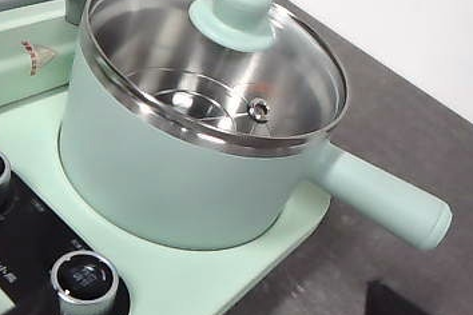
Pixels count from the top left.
[request] How much more must the gripper move forward for its fingers to be level with the pot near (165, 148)? Tell me briefly.
[reply] Around 17.7 cm forward.
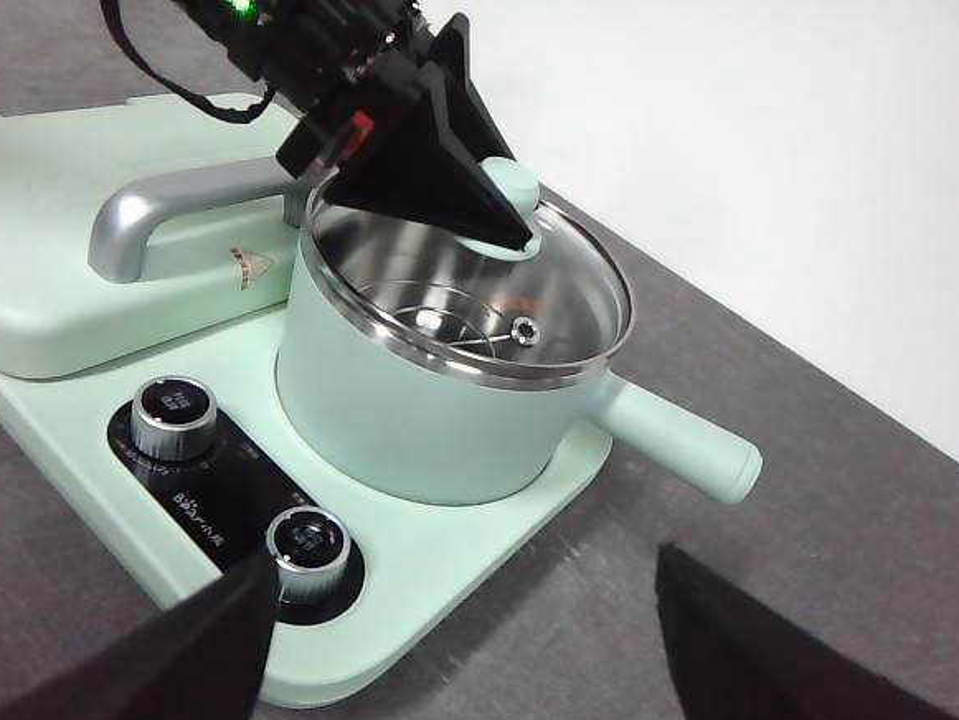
[request] How much more must the gripper move forward for its fingers to be level with the pot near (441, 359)? Tell me briefly.
[reply] Around 17.1 cm forward.
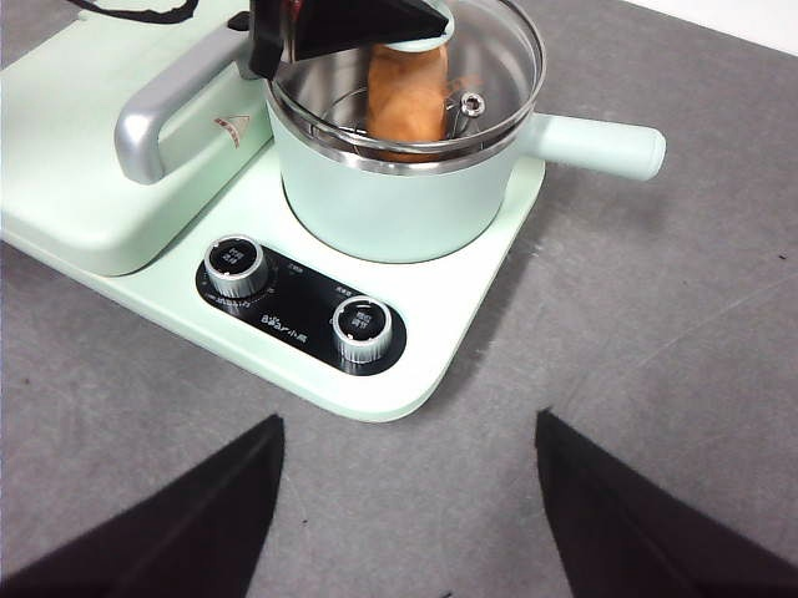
[request] How much more must the gripper move forward for its fingers to be level with the lid near (496, 55)? Tell me briefly.
[reply] Around 26.7 cm forward.
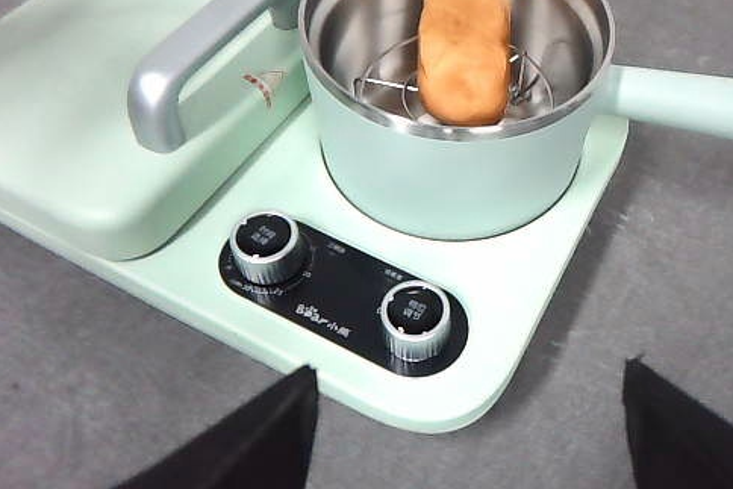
[request] How much more must the gripper move forward for its fingers to be level with the pot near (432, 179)? Tell me briefly.
[reply] Around 20.5 cm forward.
